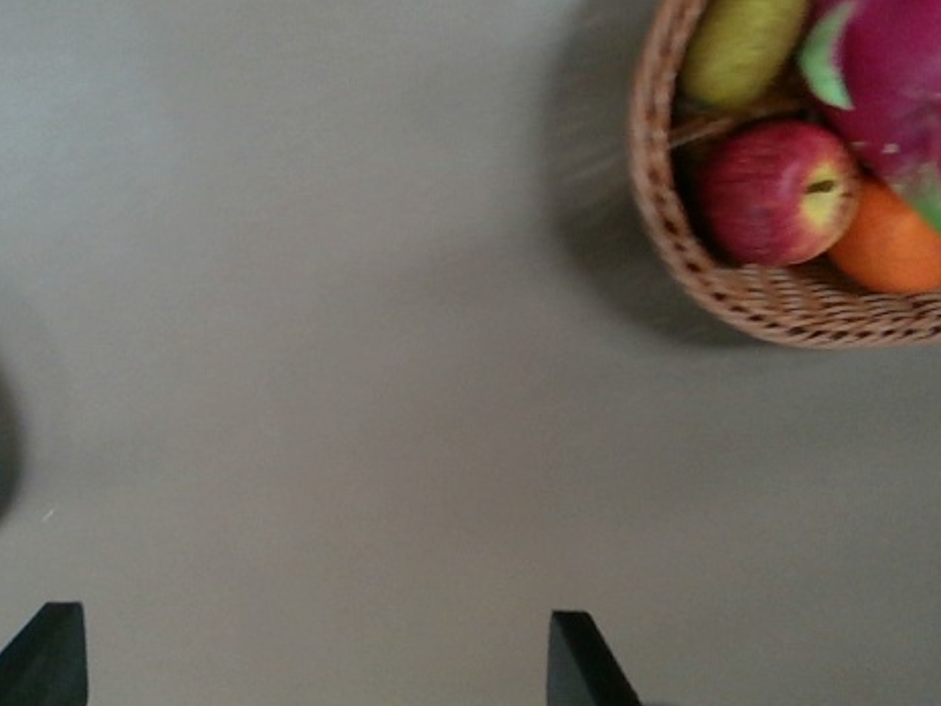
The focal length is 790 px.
(1) Looking at the gripper camera image, is the apple located at (777, 187) narrower than 0.03 m?
Solution: No
(2) The magenta dragon fruit located at (903, 55) remains still. In the picture, must the apple located at (777, 187) travel down or up to get to it?
Solution: Up
